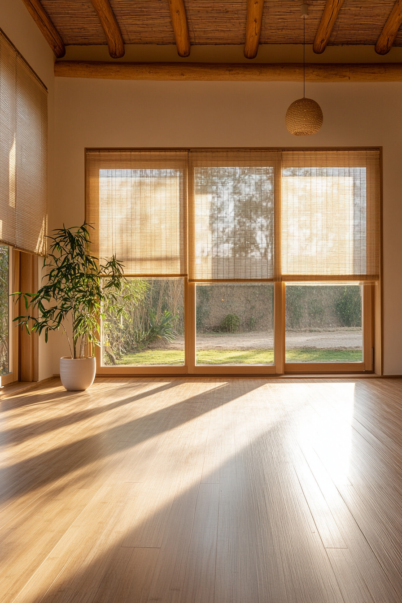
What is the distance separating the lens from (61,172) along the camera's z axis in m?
5.26

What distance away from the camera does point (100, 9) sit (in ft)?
15.0

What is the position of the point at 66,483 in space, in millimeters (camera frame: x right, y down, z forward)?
(-633, 859, 2244)

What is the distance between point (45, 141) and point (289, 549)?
182 inches

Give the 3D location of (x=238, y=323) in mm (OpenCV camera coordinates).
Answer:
(415, 249, 5336)

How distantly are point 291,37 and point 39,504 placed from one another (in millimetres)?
5173

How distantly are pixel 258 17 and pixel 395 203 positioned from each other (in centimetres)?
241

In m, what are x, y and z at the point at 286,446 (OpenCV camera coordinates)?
(0.50, 0.85, 2.79)

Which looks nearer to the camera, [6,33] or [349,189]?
[6,33]

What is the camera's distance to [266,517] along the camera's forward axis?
6.15 ft

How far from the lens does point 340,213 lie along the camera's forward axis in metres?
5.27

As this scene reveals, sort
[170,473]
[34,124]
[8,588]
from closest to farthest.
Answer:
[8,588] < [170,473] < [34,124]

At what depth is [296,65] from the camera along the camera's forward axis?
204 inches

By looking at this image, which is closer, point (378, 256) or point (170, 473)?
point (170, 473)

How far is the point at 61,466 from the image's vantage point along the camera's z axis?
2.47 meters

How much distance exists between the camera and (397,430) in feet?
10.4

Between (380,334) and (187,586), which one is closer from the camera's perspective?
(187,586)

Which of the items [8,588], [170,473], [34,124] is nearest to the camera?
[8,588]

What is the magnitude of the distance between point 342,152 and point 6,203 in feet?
11.7

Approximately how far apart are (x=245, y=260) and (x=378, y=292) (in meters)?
1.53

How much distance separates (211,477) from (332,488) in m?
0.56

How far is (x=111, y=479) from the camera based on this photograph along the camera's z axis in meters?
2.29

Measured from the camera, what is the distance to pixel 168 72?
520cm
